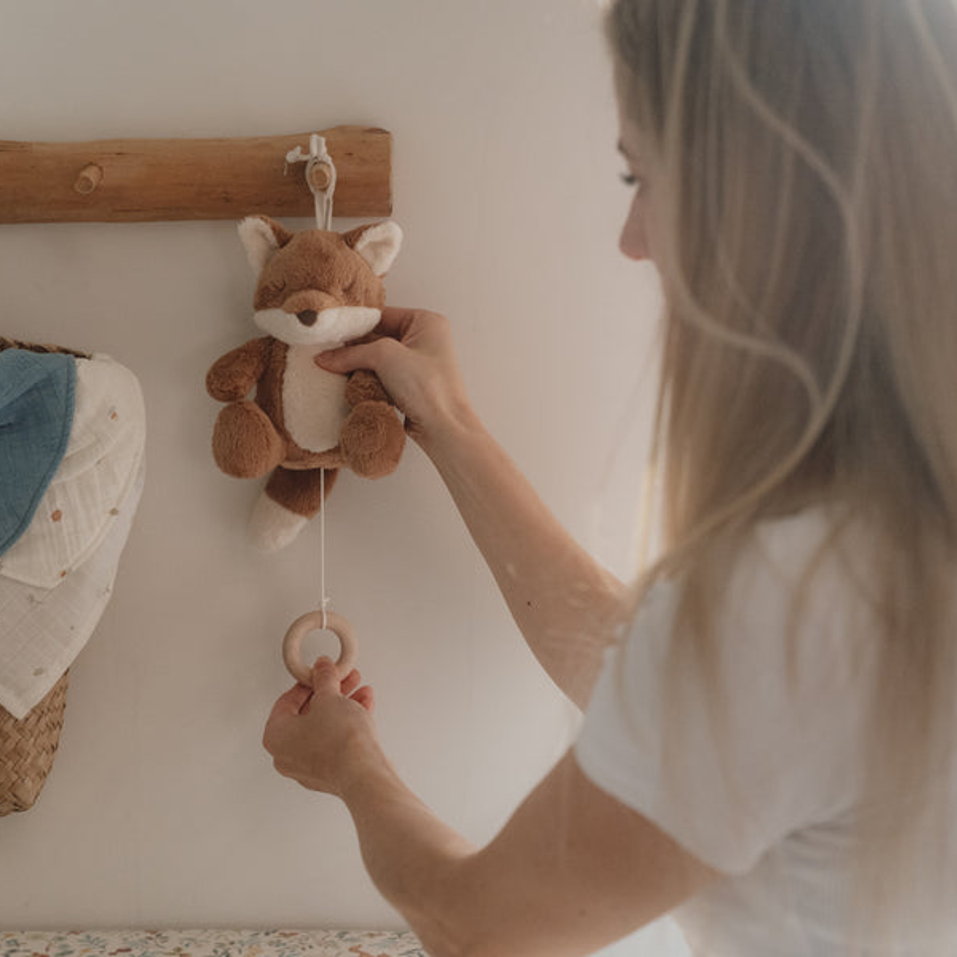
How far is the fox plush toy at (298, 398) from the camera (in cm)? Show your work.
Endpoints: (269, 219), (273, 551)
Real span ≈ 28.4 cm
Span in pixels = √((273 − 269)² + (551 − 219)²) = 332 px
Focal length ≈ 1110 px
Depth = focal length × real span ÷ span in pixels = 1110 × 28.4 ÷ 332 = 95.0 cm
